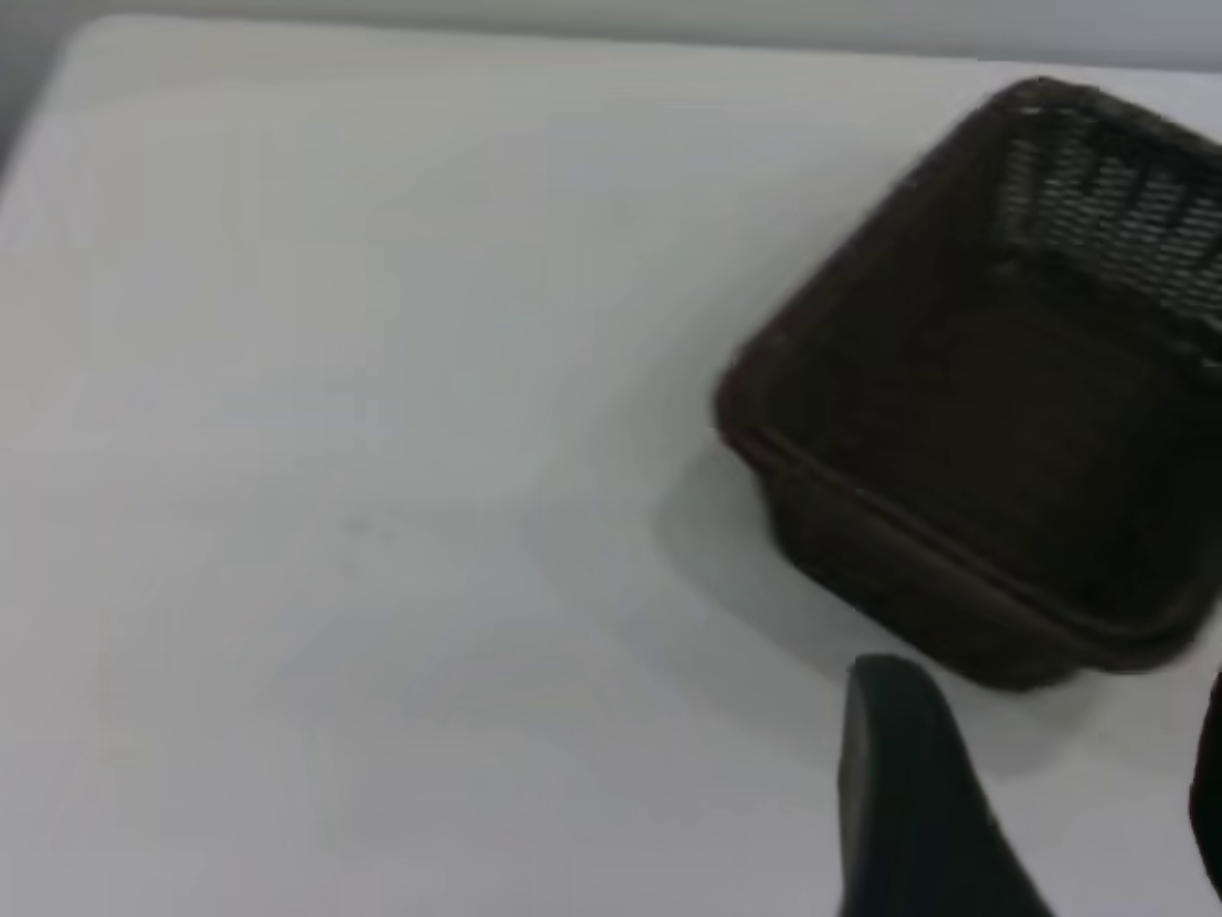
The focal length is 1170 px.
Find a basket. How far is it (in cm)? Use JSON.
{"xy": [898, 537], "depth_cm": 41.8}
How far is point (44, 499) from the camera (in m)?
0.504
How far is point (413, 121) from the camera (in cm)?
65.4
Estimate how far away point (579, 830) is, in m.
0.444
